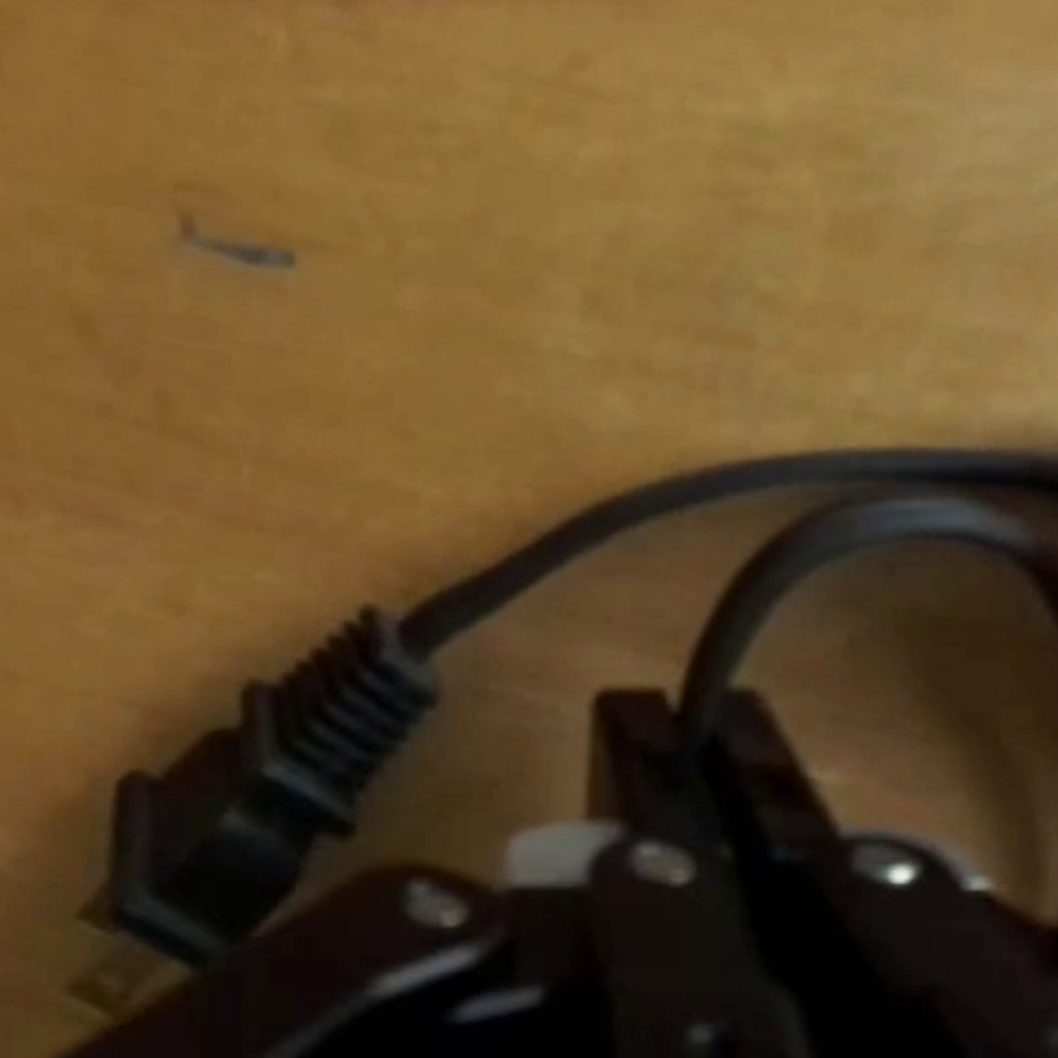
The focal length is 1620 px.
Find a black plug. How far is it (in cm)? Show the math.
Pixel: (223, 821)
Edge pixels: (108, 914), (433, 675)
Span in the image = √((433 − 108)² + (914 − 675)²) = 403 px
Real span ≈ 4.6 cm
Distance = focal length × real span / span in the image = 1620 × 4.6 / 403 = 18.5 cm
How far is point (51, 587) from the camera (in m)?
0.204
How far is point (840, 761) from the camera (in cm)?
18.8
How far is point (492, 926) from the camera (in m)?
0.121
